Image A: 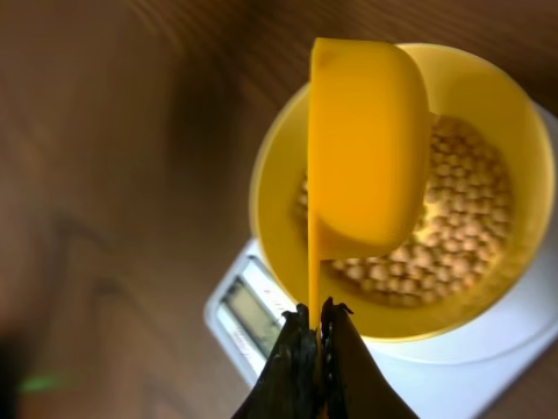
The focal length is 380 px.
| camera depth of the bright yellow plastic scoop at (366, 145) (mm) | 93 |
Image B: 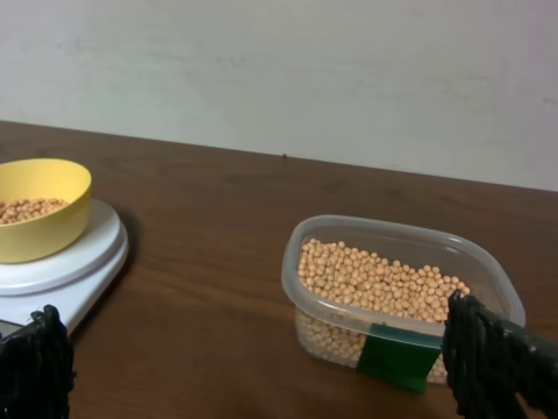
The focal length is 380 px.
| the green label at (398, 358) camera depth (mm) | 258 |
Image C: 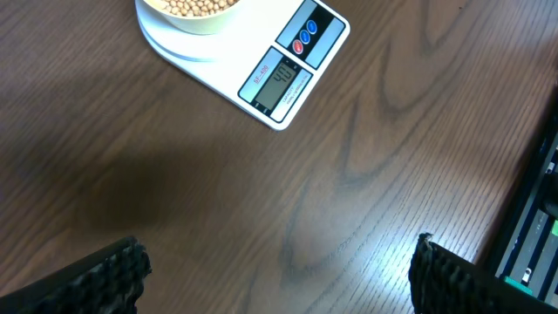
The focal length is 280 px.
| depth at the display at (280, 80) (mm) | 302 |
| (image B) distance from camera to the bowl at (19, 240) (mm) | 268 |
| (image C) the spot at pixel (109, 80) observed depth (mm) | 312 |
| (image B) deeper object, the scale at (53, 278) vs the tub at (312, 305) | scale |
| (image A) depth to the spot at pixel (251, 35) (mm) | 321 |
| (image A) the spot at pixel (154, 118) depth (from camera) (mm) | 368 |
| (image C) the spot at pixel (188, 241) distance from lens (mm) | 288 |
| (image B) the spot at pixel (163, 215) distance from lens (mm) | 438 |
